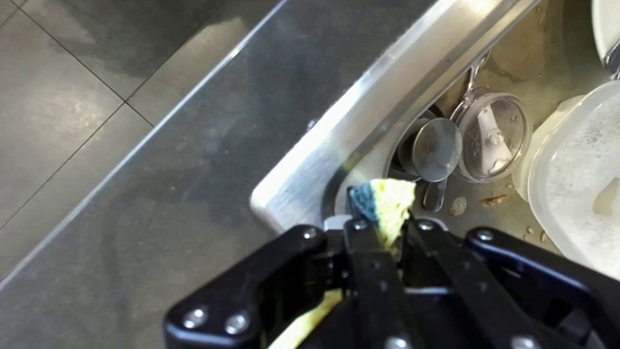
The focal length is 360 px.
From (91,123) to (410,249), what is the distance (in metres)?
1.029

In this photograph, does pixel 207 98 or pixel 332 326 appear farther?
pixel 207 98

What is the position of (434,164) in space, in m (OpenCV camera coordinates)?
(0.098, -0.008, 0.284)

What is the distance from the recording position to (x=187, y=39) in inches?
36.41

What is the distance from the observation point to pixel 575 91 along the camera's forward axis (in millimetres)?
347

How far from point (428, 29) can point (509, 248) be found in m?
0.103

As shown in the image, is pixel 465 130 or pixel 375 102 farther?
pixel 465 130

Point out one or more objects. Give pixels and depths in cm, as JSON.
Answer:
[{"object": "counter", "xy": [203, 194], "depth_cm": 16.7}, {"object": "sponge", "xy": [394, 203], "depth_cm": 14.5}, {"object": "sink", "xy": [348, 131], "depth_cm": 16.8}]

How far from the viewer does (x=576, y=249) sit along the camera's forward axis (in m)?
0.328

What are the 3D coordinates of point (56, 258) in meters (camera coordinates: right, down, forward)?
(-0.116, 0.038, 0.162)

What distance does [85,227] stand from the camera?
0.529 feet

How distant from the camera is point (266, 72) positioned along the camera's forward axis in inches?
6.26

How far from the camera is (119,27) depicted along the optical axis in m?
0.890

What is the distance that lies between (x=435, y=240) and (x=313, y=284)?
0.044 metres

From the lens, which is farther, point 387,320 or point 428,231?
point 428,231

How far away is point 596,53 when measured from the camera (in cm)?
34.1

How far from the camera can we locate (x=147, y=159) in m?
0.159

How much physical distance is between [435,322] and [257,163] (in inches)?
4.23
